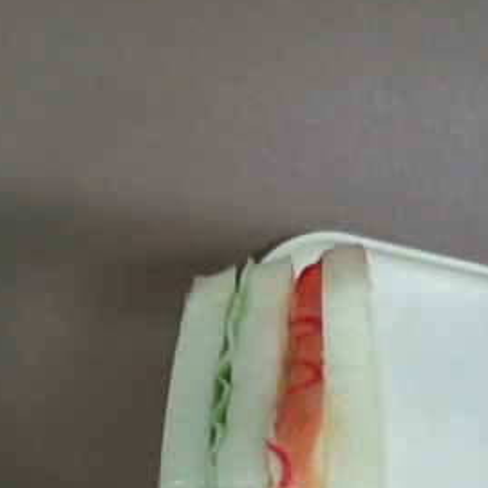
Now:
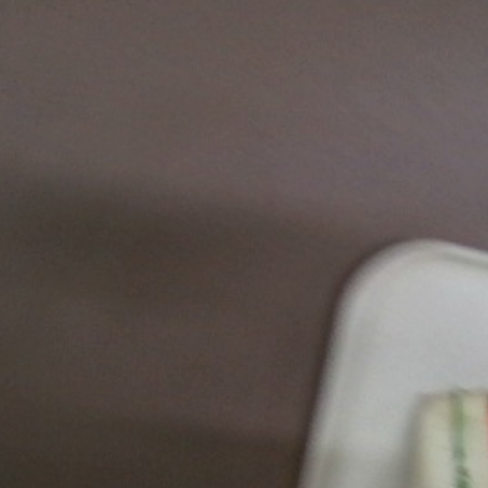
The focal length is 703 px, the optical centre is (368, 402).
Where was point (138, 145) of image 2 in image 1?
[31, 139]
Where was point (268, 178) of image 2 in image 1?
[164, 171]
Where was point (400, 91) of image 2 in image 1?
[291, 84]
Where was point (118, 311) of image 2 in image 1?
[18, 307]
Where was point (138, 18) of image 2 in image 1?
[25, 12]
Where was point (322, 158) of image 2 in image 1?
[217, 151]
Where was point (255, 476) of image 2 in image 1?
hidden
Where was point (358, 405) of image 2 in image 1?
hidden
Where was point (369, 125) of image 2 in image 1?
[262, 118]
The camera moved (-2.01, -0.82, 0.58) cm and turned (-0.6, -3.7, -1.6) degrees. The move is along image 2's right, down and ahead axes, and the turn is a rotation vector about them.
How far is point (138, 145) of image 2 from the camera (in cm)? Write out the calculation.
In image 1: (31, 139)
Lens distortion: small
Corrected for the turn = (31, 139) rotated by (0.6, 3.7, 1.6) degrees = (91, 130)
Disparity in x = 91 - 138 = -47 px
Pixels from centre = 91 - 368 = -277 px
Depth = (focal length * move right - pixels from centre * move ahead) / disparity = (703 * (-2.01) - (-277) * 0.58) / (-47) = (-1413.03 - (-160.66)) / (-47) = -1252.37 / (-47) = 26.6 cm
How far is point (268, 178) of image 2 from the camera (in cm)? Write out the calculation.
In image 1: (164, 171)
Lens distortion: small
Corrected for the turn = (164, 171) rotated by (0.6, 3.7, 1.6) degrees = (218, 162)
Disparity in x = 218 - 268 = -50 px
Pixels from centre = 218 - 368 = -150 px
Depth = (focal length * move right - pixels from centre * move ahead) / disparity = (703 * (-2.01) - (-150) * 0.58) / (-50) = (-1413.03 - (-87)) / (-50) = -1326.03 / (-50) = 26.5 cm
